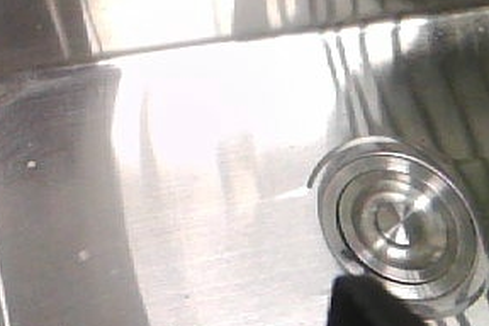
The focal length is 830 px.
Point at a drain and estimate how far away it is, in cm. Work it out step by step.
Position in the image: (398, 219)
Edges: (344, 147), (459, 311)
Size in the image = √((459 − 344)² + (311 − 147)²) = 200 px
Actual size ≈ 13.5 cm
Depth = focal length × actual size / size in the image = 830 × 13.5 / 200 = 56.0 cm
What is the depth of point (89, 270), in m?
0.533
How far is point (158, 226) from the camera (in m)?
0.557
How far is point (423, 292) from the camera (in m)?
0.564
